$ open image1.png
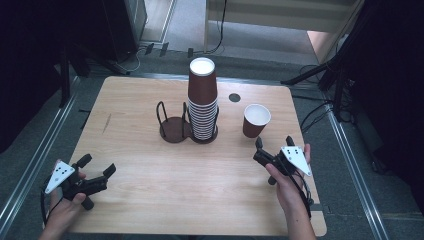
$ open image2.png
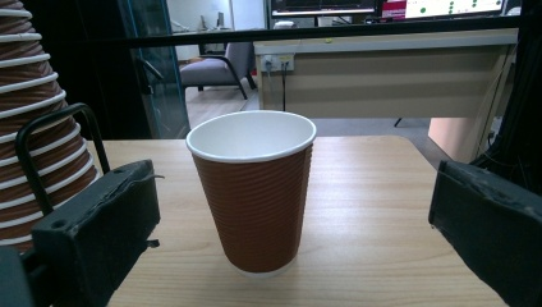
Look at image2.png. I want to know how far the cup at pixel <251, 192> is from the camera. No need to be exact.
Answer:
Around 16 cm.
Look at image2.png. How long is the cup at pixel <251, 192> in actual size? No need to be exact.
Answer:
Around 12 cm.
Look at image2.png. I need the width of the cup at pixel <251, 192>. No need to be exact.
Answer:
Around 7 cm.
